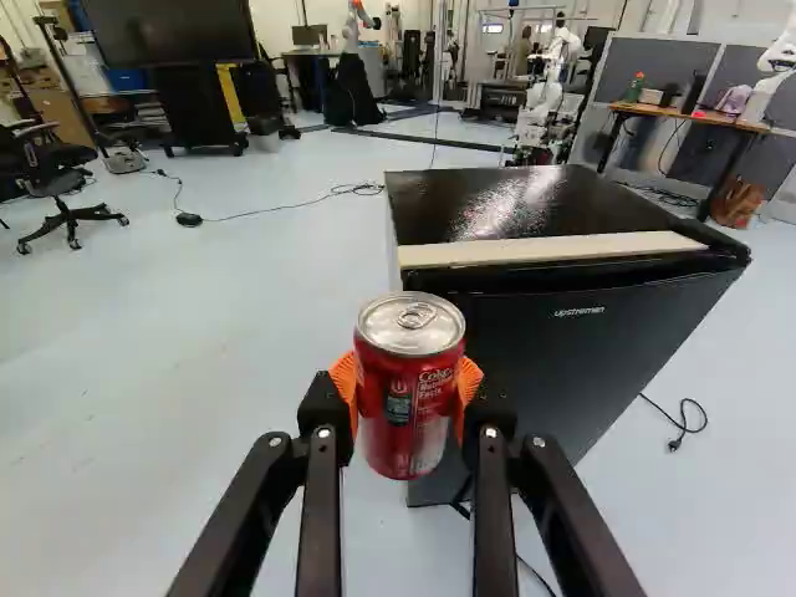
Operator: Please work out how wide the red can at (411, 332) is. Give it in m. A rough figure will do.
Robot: About 0.06 meters, judging by the image.
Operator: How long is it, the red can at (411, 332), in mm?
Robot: About 128 millimeters, I think.
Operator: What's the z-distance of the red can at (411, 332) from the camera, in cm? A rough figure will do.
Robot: It's roughly 16 centimeters from the lens.
